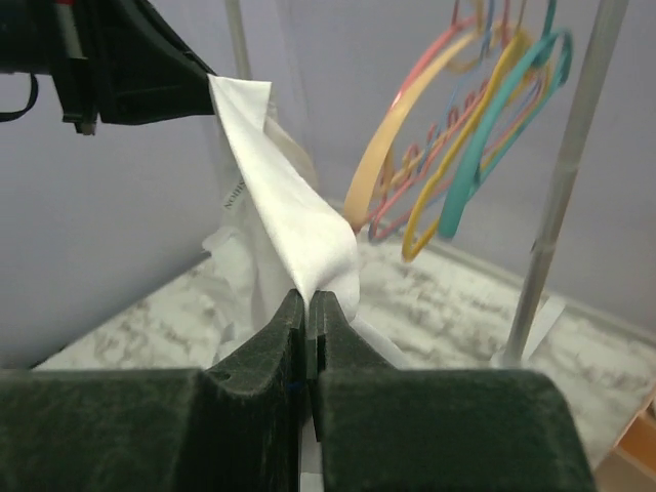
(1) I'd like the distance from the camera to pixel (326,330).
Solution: Depth: 100mm.
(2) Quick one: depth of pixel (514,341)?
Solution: Its depth is about 568mm.
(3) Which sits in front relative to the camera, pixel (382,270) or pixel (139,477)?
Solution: Pixel (139,477) is the nearer one.
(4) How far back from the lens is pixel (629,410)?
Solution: Around 568mm.
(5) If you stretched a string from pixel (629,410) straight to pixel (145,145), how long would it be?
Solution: 885mm
